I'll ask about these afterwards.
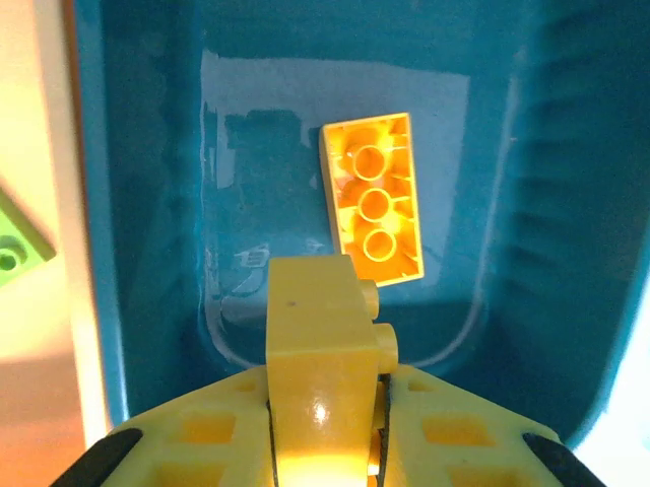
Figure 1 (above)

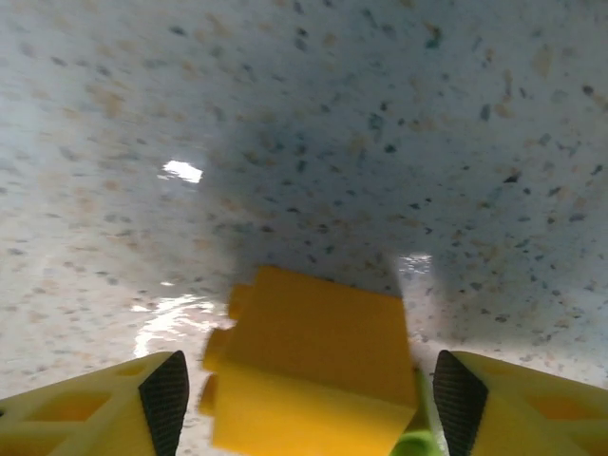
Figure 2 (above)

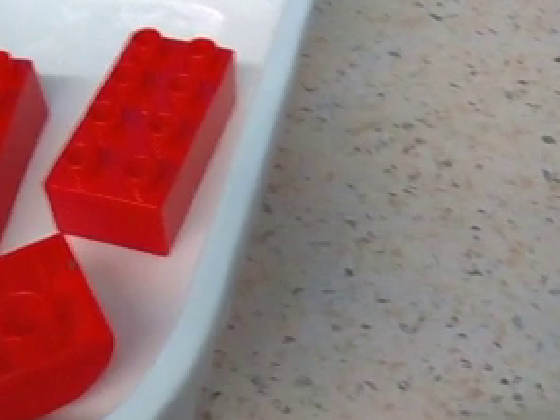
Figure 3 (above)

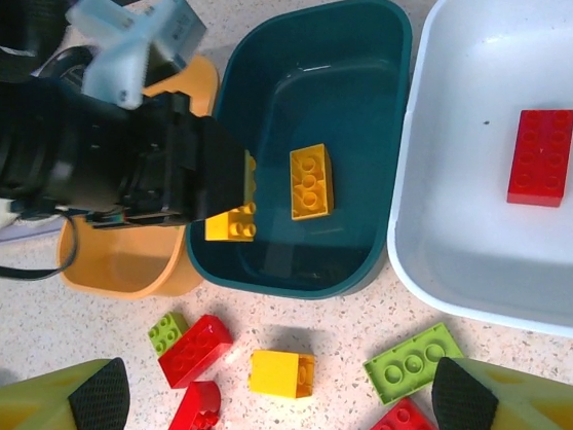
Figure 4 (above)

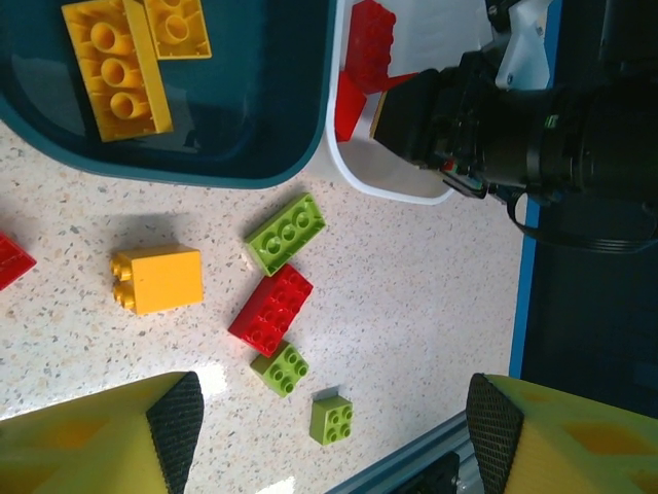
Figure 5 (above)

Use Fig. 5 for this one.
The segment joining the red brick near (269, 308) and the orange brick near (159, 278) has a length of 8.8 cm.
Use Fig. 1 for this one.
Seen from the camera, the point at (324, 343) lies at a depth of 6.7 cm.
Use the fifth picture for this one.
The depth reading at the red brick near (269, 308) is 28.8 cm.
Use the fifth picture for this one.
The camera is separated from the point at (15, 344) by 20.7 cm.
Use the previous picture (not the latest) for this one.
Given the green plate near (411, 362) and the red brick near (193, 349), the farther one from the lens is the red brick.
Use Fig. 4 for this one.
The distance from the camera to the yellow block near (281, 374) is 29.0 cm.
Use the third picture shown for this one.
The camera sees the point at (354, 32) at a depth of 27.0 cm.
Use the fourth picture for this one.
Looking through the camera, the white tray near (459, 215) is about 30.3 cm away.
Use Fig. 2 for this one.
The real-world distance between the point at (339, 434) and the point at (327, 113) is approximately 6.6 cm.
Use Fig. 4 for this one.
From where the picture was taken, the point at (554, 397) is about 7.0 cm away.
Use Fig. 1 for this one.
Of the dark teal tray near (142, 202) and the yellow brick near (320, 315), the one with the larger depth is the dark teal tray.
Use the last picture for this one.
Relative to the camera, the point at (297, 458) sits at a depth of 34.9 cm.
